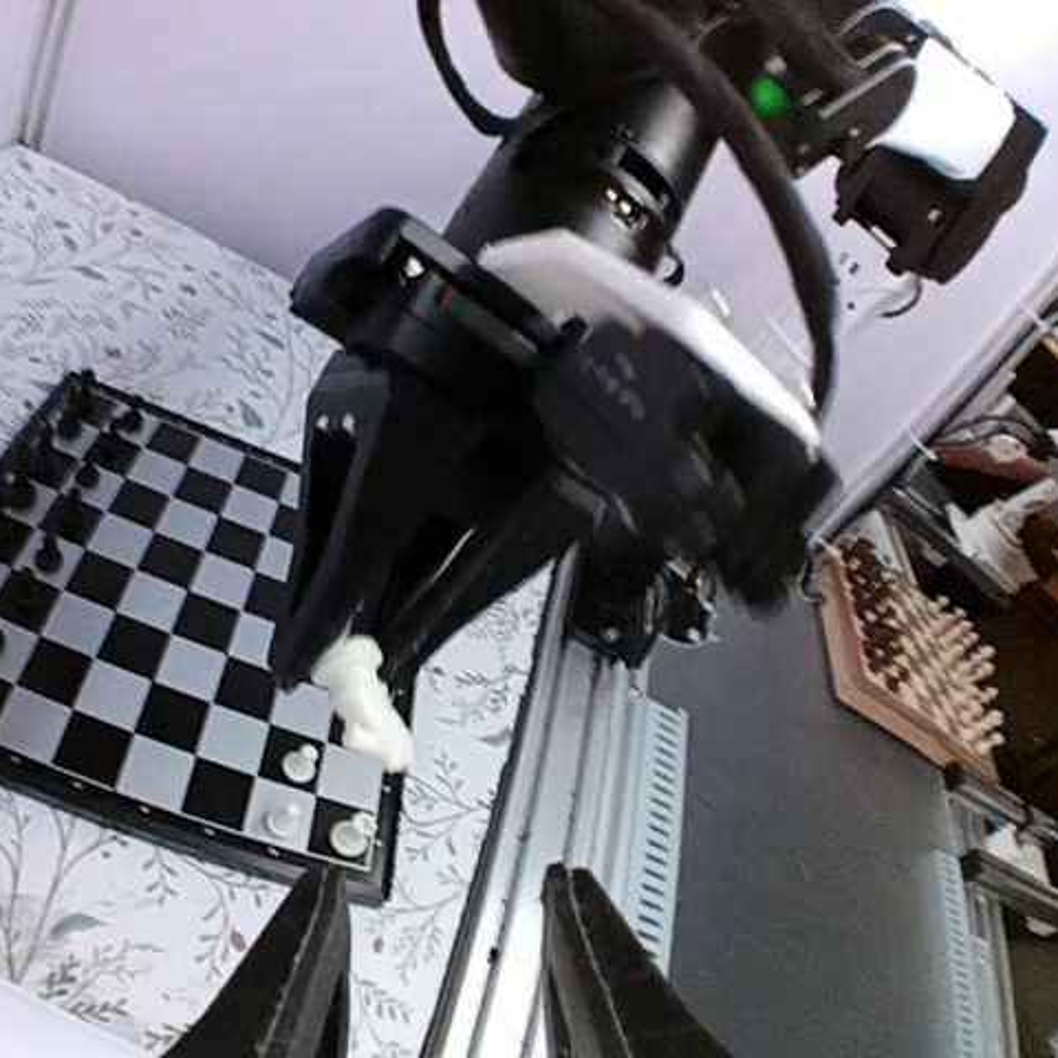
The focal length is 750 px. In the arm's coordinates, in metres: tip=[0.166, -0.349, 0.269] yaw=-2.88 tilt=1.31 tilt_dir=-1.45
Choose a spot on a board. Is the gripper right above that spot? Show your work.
Board: at (122, 549)
Going straight down, the gripper lands at: (174, 1046)
Gap right in the image: about -0.084 m
Gap up in the image: about 0.247 m
Image right, in the arm's axes = (cos(yaw), sin(yaw)) = (cos(-2.88), sin(-2.88)) = (-0.966, -0.259)
Image up, in the arm's axes = (-sin(yaw), cos(yaw)) = (0.259, -0.966)
Move = gap right * image right + gap up * image up = -0.084 * (-0.966, -0.259) + 0.247 * (0.259, -0.966) = (0.145, -0.217) m
Goal = tip + move = (0.166, -0.349) + (0.145, -0.217) = (0.311, -0.566) m
Distance to move = sqrt(0.145^2 + (-0.217)^2) = 0.261 m
Lined up (within 0.02 m)? 0.261 >= 0.02, so no
